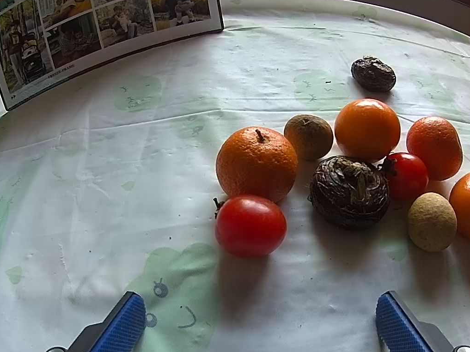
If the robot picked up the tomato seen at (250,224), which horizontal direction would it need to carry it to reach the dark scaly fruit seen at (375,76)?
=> right
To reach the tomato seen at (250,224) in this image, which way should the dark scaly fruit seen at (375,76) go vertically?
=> down
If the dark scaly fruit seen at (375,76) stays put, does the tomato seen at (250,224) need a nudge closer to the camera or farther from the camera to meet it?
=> farther
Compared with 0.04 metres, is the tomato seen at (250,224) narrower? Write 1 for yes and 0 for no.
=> 1
